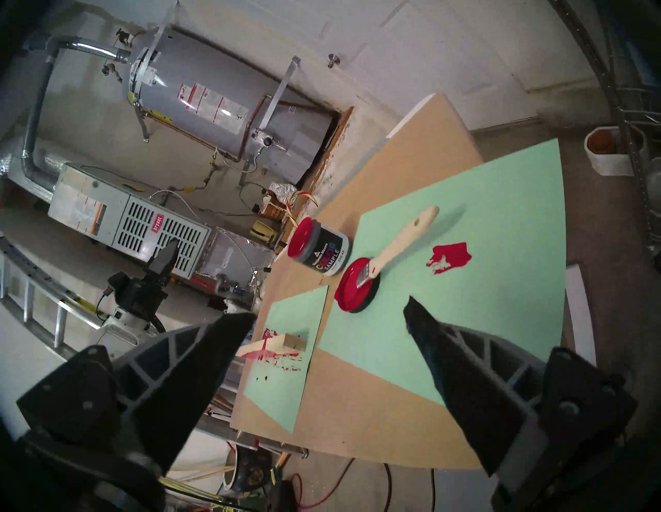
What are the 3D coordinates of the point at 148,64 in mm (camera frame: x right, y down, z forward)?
(-1141, -1185, 1301)

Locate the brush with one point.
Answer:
[402, 244]

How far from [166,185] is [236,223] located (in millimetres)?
677

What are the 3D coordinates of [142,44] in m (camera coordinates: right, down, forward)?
(-1.200, -1.338, 1.257)

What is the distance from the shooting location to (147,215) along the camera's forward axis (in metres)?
1.387

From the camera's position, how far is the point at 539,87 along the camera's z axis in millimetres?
777

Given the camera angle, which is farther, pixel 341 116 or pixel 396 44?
pixel 341 116

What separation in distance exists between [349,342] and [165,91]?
6.338ft

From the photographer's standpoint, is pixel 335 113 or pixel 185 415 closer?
pixel 185 415

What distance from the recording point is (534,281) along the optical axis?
149 mm

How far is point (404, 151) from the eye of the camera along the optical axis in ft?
1.246

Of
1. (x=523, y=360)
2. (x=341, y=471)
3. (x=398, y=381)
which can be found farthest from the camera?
(x=341, y=471)

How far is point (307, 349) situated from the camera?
0.373m

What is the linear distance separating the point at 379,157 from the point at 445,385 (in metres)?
0.427

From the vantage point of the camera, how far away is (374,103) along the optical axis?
153.6 cm

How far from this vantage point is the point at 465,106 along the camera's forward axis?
1.183 m

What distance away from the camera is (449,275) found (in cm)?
21.3

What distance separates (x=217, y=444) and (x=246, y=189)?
7.690 feet
